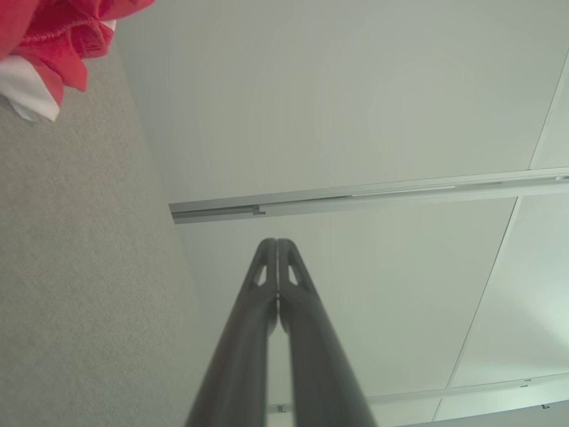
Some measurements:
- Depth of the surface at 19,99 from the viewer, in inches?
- 6 inches.
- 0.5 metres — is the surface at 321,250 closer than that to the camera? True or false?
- False.
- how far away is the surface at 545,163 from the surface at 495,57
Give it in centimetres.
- 30 centimetres.
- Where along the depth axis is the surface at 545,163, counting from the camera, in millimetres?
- 705 millimetres.
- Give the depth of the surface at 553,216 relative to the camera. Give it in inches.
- 30 inches.
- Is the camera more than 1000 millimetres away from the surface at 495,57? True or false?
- False.
